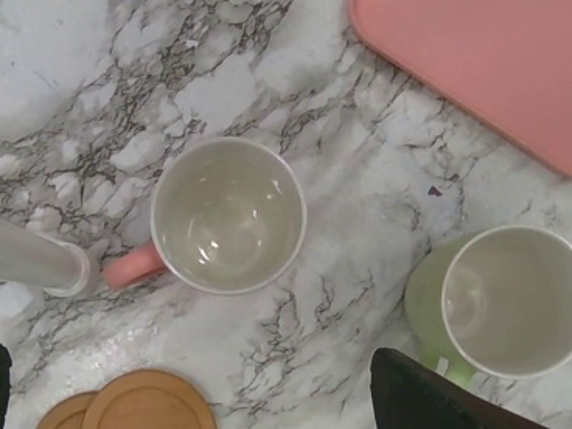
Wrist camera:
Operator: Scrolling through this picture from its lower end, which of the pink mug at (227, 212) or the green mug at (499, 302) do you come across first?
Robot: the green mug
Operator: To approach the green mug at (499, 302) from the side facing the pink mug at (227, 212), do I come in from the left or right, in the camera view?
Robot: left
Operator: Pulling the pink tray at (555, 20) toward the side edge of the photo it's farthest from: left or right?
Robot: left
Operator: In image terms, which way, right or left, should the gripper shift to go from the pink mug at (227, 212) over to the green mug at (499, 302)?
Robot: right
